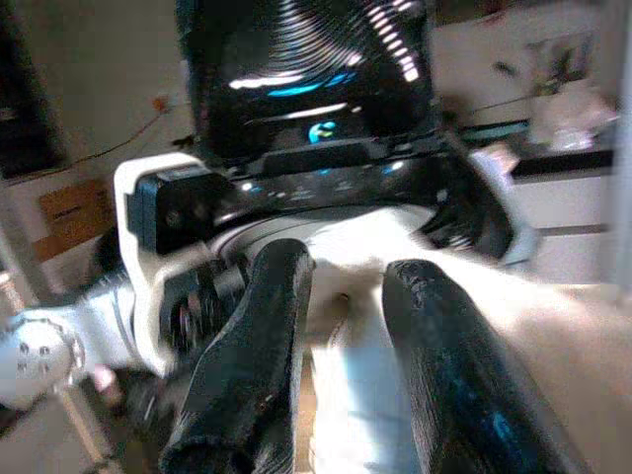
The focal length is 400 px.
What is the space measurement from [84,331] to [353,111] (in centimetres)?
59.4

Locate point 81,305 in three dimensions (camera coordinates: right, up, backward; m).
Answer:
(-0.143, -0.046, -0.241)

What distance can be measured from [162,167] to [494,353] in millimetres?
174

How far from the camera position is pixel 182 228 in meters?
0.202

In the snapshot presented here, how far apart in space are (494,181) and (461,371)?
1.745 feet

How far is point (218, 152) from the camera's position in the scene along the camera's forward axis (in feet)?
2.664

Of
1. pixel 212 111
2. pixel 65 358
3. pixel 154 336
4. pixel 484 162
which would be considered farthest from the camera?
pixel 212 111

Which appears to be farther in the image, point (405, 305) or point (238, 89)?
point (238, 89)

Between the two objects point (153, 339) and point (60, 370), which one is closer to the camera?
point (153, 339)

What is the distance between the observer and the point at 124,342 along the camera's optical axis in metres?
0.232

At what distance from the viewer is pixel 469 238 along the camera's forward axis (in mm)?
453

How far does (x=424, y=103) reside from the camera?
69.8cm

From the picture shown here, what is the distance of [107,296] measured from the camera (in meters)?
0.236

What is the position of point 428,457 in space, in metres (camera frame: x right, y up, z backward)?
(0.018, -0.036, -0.062)

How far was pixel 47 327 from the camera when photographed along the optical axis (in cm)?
24.1

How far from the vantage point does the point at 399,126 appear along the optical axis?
0.722m

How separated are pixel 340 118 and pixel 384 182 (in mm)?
146

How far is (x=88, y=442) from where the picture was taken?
0.622 m

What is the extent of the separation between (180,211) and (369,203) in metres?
0.627

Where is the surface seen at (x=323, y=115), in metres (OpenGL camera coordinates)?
(0.014, 0.213, -0.740)

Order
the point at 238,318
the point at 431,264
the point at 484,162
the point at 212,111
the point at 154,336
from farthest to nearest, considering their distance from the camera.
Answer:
1. the point at 212,111
2. the point at 484,162
3. the point at 154,336
4. the point at 431,264
5. the point at 238,318

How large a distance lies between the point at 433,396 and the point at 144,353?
0.167 m

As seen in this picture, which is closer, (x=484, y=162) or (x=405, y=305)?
(x=405, y=305)
